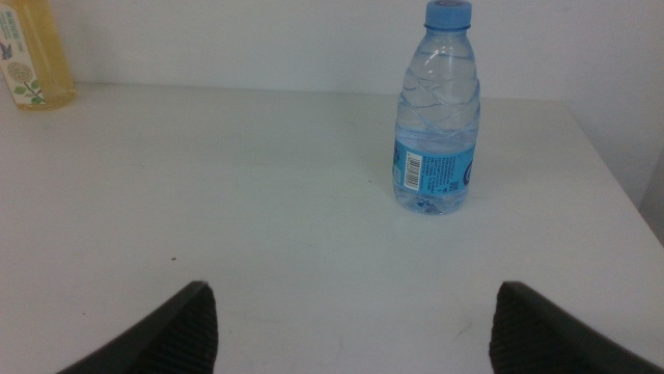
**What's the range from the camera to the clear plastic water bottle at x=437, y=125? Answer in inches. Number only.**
13.4

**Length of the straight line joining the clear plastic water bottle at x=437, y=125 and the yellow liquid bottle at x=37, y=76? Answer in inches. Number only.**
19.3

